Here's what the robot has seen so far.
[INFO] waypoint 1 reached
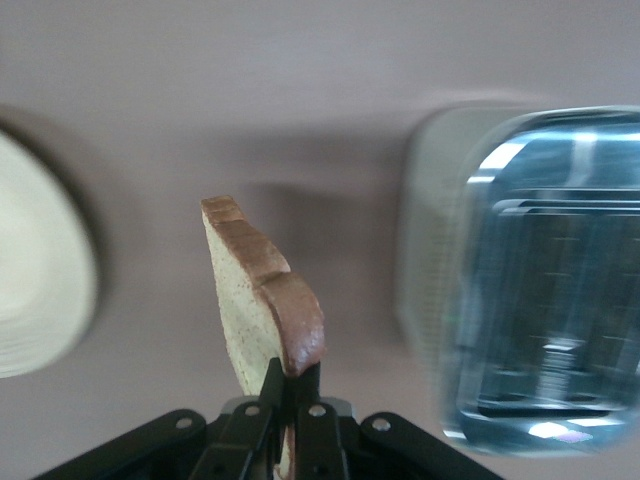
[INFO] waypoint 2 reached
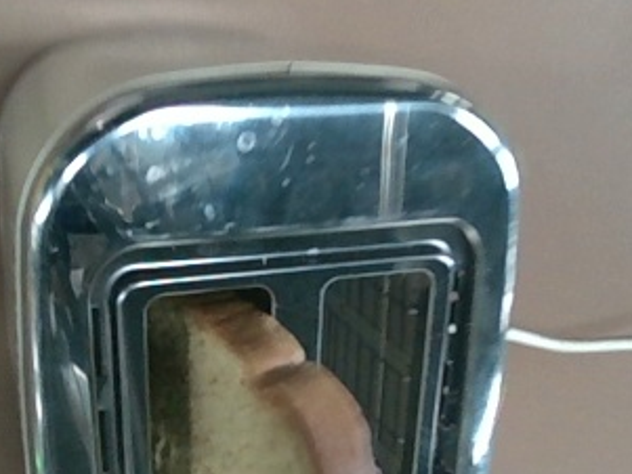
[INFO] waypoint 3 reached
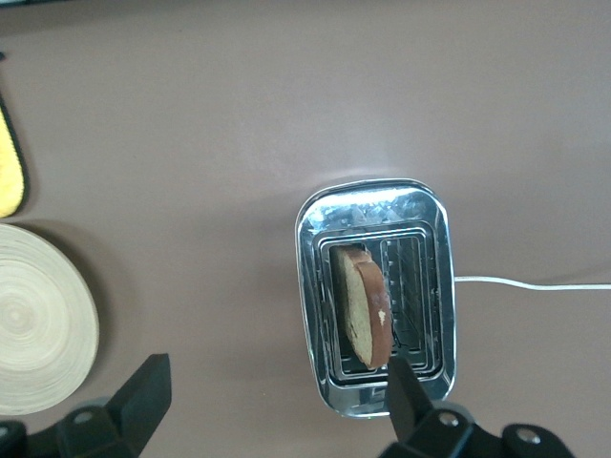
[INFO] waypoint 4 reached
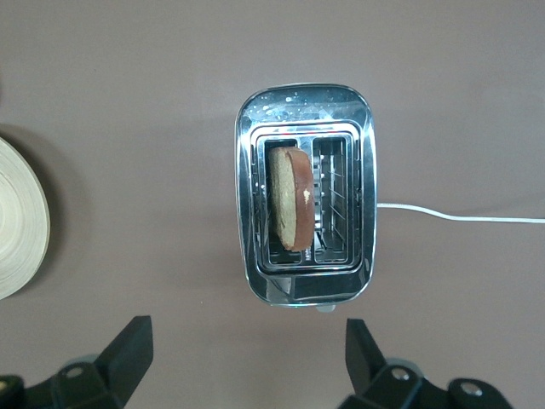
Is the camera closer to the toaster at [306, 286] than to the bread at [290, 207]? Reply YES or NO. NO
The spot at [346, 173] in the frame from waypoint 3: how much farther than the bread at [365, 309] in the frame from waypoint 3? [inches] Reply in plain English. The distance from the camera to the spot at [346, 173] in the frame from waypoint 3 exceeds that to the bread at [365, 309] in the frame from waypoint 3 by 8.1 in.
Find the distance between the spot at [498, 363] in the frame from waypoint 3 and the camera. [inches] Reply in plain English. Judging by eye, the spot at [498, 363] in the frame from waypoint 3 is 22.3 in from the camera.
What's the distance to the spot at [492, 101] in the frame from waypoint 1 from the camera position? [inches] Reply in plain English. The spot at [492, 101] in the frame from waypoint 1 appears at a camera distance of 14.8 in.
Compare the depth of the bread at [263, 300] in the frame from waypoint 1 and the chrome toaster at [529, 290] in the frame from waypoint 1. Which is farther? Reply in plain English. Depth comparison of the bread at [263, 300] in the frame from waypoint 1 and the chrome toaster at [529, 290] in the frame from waypoint 1: the farther is the chrome toaster.
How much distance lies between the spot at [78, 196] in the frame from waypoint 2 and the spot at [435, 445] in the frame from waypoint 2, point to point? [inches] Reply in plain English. The distance separating the spot at [78, 196] in the frame from waypoint 2 and the spot at [435, 445] in the frame from waypoint 2 is roughly 6.0 in.
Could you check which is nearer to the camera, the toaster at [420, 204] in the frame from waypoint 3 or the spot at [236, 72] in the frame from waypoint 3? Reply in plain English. Of the spot at [236, 72] in the frame from waypoint 3 and the toaster at [420, 204] in the frame from waypoint 3, the one nearer the lens is the toaster at [420, 204] in the frame from waypoint 3.
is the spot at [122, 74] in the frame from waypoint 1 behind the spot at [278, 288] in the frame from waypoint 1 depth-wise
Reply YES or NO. YES
